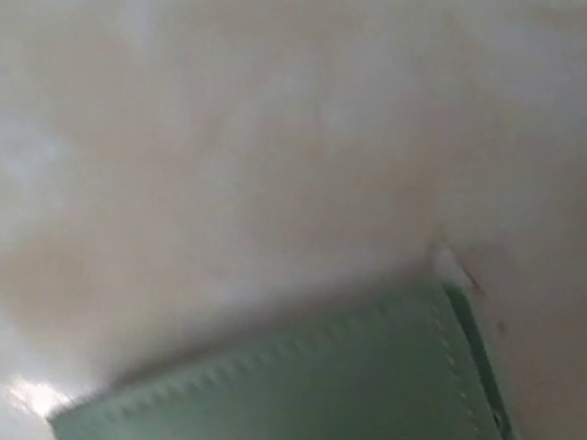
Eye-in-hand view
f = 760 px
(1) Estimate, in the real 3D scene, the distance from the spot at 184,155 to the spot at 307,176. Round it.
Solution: 2 centimeters
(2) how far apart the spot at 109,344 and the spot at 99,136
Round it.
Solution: 4 centimeters
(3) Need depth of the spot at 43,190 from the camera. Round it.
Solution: 15 centimeters
